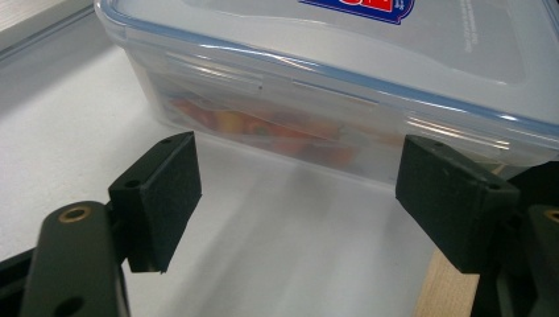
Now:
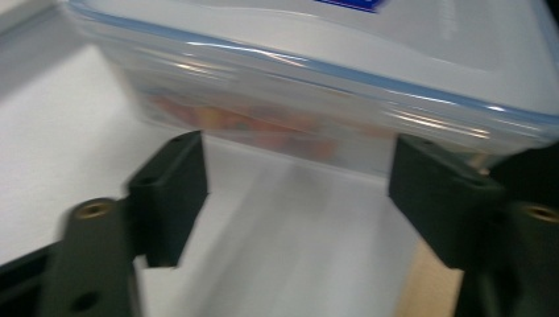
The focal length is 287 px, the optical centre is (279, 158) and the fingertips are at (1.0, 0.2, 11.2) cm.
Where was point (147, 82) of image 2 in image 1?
[174, 86]
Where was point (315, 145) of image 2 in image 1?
[334, 153]
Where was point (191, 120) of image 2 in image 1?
[211, 124]
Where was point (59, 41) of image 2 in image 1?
[92, 43]
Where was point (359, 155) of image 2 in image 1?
[376, 163]
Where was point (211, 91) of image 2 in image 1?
[238, 97]
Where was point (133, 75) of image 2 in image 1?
[161, 79]
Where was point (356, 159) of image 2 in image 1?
[374, 167]
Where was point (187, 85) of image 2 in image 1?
[213, 90]
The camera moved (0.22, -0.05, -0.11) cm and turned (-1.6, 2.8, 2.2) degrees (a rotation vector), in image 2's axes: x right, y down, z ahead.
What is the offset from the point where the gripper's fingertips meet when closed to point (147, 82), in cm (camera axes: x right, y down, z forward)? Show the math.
Match in image 1: (174, 86)
Lens distortion: small
Corrected for the turn = (174, 86) rotated by (1.6, -2.8, -2.2) degrees = (154, 80)
Shift in x = 154 - 147 = 7 px, too small to triangulate
Depth by eye ≈ 13.0 cm
Right of the camera = (x - centre x) · depth / focal length = (147 - 279) · 13.0 / 287 = -6.0 cm
Down from the camera = (y - centre y) · depth / focal length = (82 - 158) · 13.0 / 287 = -3.4 cm
Offset = (right, down, depth) - fingertips = (-6.0, -3.4, 13.0) - (1.0, 0.2, 11.2) = (-7.0, -3.6, 1.8) cm
Between the fingers? no
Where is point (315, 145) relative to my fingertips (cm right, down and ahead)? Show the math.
Match in image 1: (334, 153)
Lens distortion: small
Corrected for the turn = (334, 153) rotated by (1.6, -2.8, -2.2) degrees = (319, 143)
Shift in x = 319 - 315 = 4 px, too small to triangulate
Depth by eye ≈ 14.8 cm
Right of the camera = (x - centre x) · depth / focal length = (315 - 279) · 14.8 / 287 = 1.9 cm
Down from the camera = (y - centre y) · depth / focal length = (145 - 158) · 14.8 / 287 = -0.7 cm
Offset = (right, down, depth) - fingertips = (1.9, -0.7, 14.8) - (1.0, 0.2, 11.2) = (0.9, -0.9, 3.6) cm
Between the fingers? no
